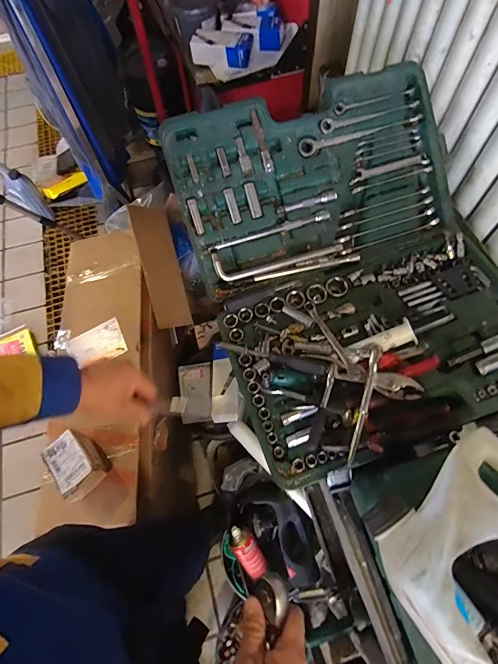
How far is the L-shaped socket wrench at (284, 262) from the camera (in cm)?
70.9
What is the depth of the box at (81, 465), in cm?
82.5
